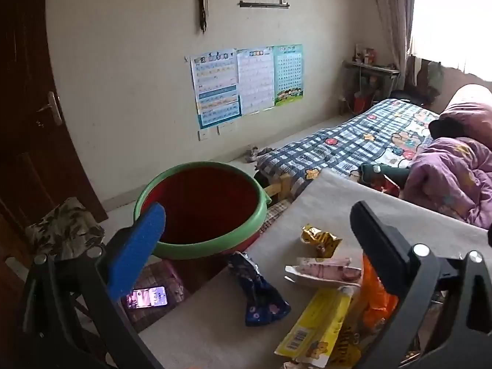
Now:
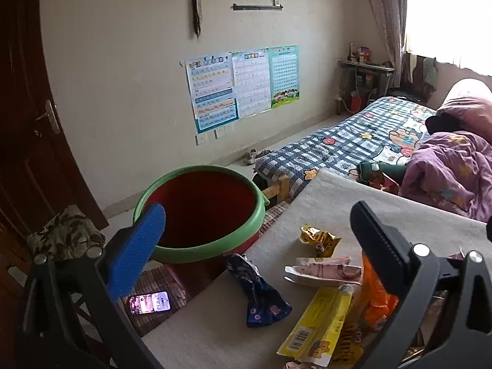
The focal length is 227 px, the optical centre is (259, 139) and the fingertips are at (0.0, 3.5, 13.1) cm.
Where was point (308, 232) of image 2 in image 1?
[309, 232]
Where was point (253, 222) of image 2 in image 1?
[255, 220]
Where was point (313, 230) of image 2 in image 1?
[315, 230]
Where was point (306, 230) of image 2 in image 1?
[307, 230]
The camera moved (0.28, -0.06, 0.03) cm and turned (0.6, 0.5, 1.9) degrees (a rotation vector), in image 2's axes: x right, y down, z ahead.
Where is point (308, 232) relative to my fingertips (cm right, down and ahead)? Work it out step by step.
In image 1: (309, 232)
Lens distortion: small
With the camera's turn undone = (309, 232) rotated by (-0.6, -0.5, -1.9) degrees = (310, 233)
Shift in x = 310 − 308 = 2 px, too small to triangulate
Estimated depth ≈ 31.7 cm
Right of the camera ≈ 7.5 cm
Down from the camera ≈ 14.2 cm
From the fingertips = (right, down, depth) − fingertips = (7.5, 14.2, 31.7) − (0.0, 3.5, 13.1) = (7.5, 10.7, 18.6) cm
Between the fingers? no
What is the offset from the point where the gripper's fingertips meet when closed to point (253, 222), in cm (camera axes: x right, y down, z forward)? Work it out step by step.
In image 1: (255, 220)
Lens distortion: small
With the camera's turn undone = (255, 220) rotated by (-0.6, -0.5, -1.9) degrees = (256, 223)
Shift in x = 256 − 253 = 3 px, too small to triangulate
Estimated depth ≈ 32.0 cm
Right of the camera ≈ -0.8 cm
Down from the camera ≈ 12.3 cm
From the fingertips = (right, down, depth) − fingertips = (-0.8, 12.3, 32.0) − (0.0, 3.5, 13.1) = (-0.8, 8.8, 18.9) cm
Between the fingers? no
